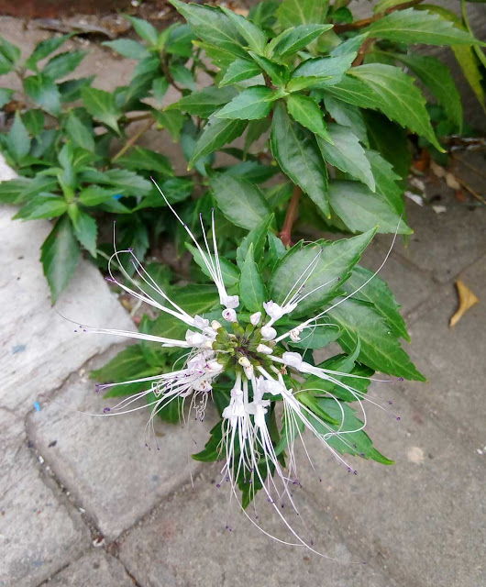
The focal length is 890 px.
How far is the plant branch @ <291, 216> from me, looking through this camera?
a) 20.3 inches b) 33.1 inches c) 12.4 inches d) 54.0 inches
a) 20.3 inches
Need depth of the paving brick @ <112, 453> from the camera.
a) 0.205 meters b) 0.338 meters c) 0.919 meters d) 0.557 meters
d) 0.557 meters
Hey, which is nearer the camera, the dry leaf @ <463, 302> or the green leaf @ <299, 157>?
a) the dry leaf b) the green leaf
b) the green leaf
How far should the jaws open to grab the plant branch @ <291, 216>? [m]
0.006 meters
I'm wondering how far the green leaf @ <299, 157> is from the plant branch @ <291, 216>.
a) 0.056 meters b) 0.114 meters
a) 0.056 meters
